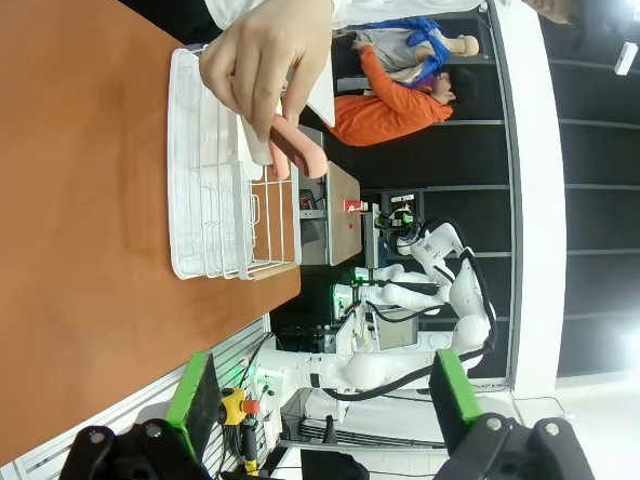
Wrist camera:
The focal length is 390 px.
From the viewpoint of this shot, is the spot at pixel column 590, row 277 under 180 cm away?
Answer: no
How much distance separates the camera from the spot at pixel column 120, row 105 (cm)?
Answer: about 50.4 cm
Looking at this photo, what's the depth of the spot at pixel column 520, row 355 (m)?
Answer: about 4.462 m
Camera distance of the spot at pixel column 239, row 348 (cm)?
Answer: about 105.0 cm
